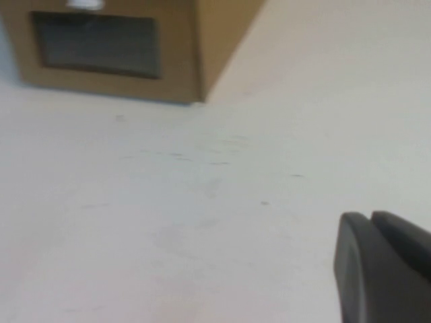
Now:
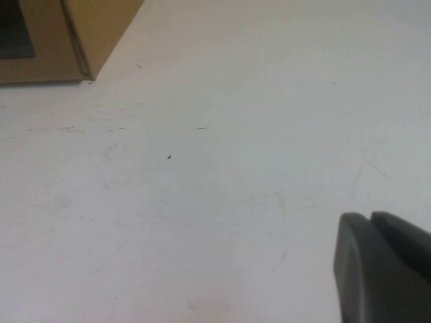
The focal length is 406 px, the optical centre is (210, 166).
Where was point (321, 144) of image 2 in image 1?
[410, 220]
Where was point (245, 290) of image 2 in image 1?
out of view
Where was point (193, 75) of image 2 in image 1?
[296, 113]
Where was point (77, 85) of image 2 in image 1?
[189, 106]
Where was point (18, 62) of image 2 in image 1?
[142, 79]
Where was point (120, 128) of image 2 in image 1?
[223, 163]
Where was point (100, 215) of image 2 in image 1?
[198, 251]
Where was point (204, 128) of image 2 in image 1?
[298, 177]
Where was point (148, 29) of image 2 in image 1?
[258, 50]
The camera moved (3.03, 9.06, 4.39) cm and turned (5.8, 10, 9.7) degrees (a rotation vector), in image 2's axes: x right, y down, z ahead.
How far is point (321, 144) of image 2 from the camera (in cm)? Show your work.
Match in image 1: (410, 220)
Lens distortion: small
Corrected for the turn = (410, 220) rotated by (-5.8, -10, -9.7) degrees = (340, 230)
Disparity in y = 230 - 144 = 86 px
Pixels from centre = 230 - 166 = 64 px
Depth = (focal length * move down - pixels from centre * move ahead) / disparity = (406 * 9.06 - 64 * 4.39) / 86 = (3678.36 - 280.96) / 86 = 3397.4 / 86 = 39.5 cm
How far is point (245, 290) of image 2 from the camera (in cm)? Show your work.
Match in image 1: out of view, so can't triangulate
Depth ≈ 28.1 cm
